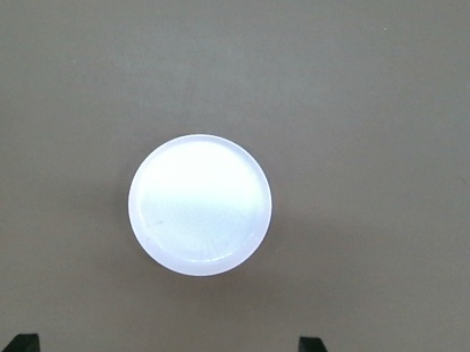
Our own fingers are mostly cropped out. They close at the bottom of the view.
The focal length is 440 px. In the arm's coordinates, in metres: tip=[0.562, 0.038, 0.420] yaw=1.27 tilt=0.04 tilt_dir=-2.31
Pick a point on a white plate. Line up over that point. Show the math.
White plate: at (201, 206)
Spot straight below the gripper: (202, 201)
Offset right in the picture ≈ -0.002 m
Offset up in the picture ≈ -0.006 m
Picture right, in the arm's axes = (cos(yaw), sin(yaw)) = (cos(1.27), sin(1.27)) = (0.296, 0.955)
Picture up, in the arm's axes = (-sin(yaw), cos(yaw)) = (-0.955, 0.296)
Move = offset right × picture right + offset up × picture up = -0.002 × (0.296, 0.955) + (-0.006) × (-0.955, 0.296) = (0.005, -0.004) m
Goal = tip + move = (0.562, 0.038) + (0.005, -0.004) = (0.567, 0.034) m
Distance to move = √(0.005² + (-0.004)²) = 0.006 m
Lined up before the move (within 0.02 m)? 0.006 < 0.02, so yes
